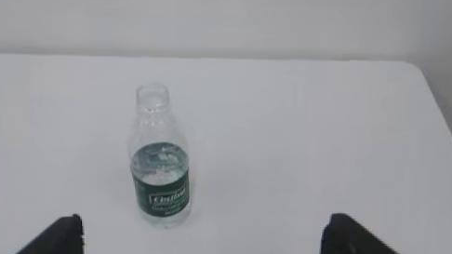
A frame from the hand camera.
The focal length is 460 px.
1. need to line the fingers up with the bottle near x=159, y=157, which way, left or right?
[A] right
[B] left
[B]
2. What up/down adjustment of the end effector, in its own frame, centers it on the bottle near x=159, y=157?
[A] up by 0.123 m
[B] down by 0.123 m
[B]
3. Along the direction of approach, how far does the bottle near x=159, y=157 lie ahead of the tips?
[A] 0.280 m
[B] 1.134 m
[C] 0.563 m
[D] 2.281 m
[A]
